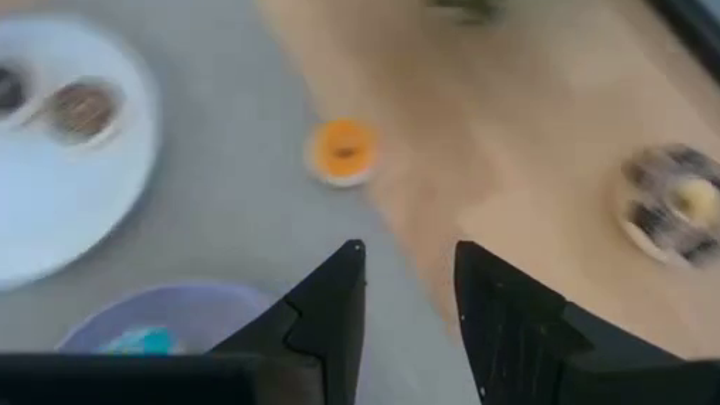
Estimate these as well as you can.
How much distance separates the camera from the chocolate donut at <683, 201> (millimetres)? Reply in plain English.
The chocolate donut at <683, 201> appears at a camera distance of 309 mm.
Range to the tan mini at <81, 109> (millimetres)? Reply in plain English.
The tan mini at <81, 109> is at a depth of 335 mm.
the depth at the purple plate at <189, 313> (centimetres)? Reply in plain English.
The camera is separated from the purple plate at <189, 313> by 30.4 cm.
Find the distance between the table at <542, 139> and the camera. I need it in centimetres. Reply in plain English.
The camera is separated from the table at <542, 139> by 35.1 cm.
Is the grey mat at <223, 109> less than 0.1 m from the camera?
Nope
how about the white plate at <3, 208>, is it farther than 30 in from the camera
Nope
